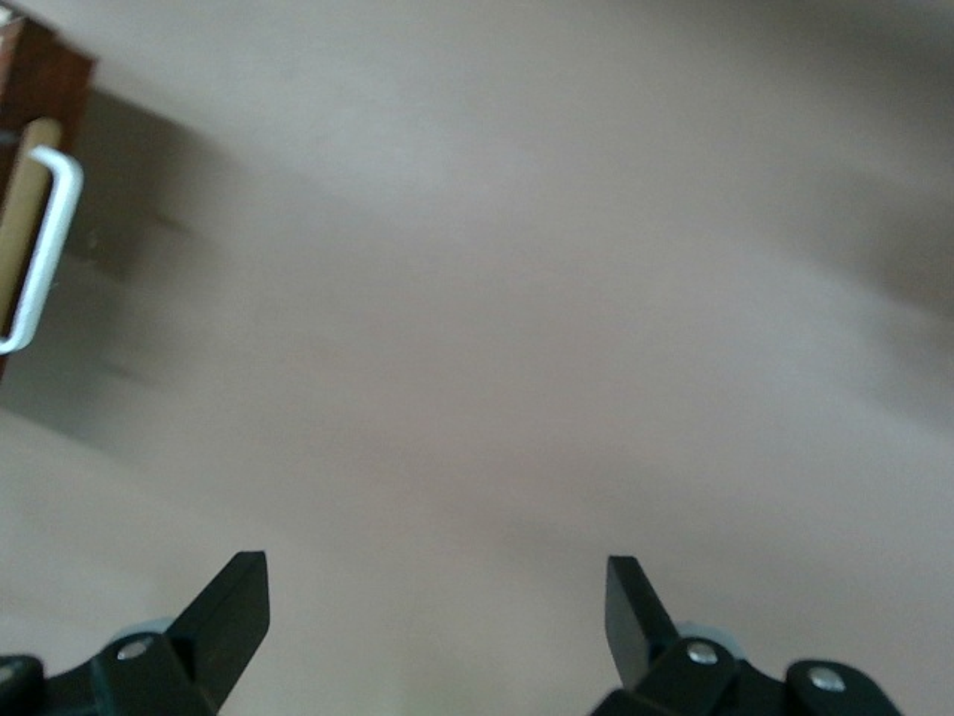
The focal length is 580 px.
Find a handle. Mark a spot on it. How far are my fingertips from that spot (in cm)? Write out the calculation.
Where the fingertips would meet: at (442, 570), depth ≈ 16.4 cm
Handle: at (64, 167), depth ≈ 44.1 cm
Forward = object depth − fingertip depth = 44.1 − 16.4 = 27.7 cm
Right of the fingertips ≈ -31.0 cm
Down from the fingertips ≈ -20.8 cm
Total distance = √(forward² + right² + down²) = √(27.7² + (-31.0)² + (-20.8)²) = 46.5 cm
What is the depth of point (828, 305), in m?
0.55
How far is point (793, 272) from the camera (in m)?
0.55
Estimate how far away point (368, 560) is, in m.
0.63
